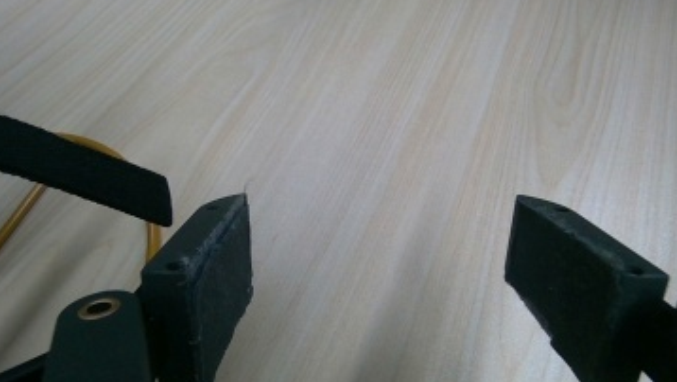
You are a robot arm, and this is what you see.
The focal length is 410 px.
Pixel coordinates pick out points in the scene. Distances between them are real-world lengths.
Q: How far off is the point at (131, 190) from the point at (199, 61)?
A: About 5.9 inches
Q: How far off is the point at (16, 76) from the point at (290, 106)?
A: About 6.5 inches
Q: How far off is the point at (579, 138) from the point at (498, 59)?
A: About 2.5 inches
Q: From this vantage point, how far off is the point at (290, 106)?
A: About 8.4 inches
Q: Give me the range from the camera to the point at (479, 212).
A: About 6.9 inches
Q: The point at (498, 59) is how far from the camera?
A: About 8.8 inches
Q: For this image, determine the depth of the point at (131, 190).
A: About 4.2 inches
Q: Give the depth of the point at (199, 61) relative to the camera.
A: About 9.3 inches
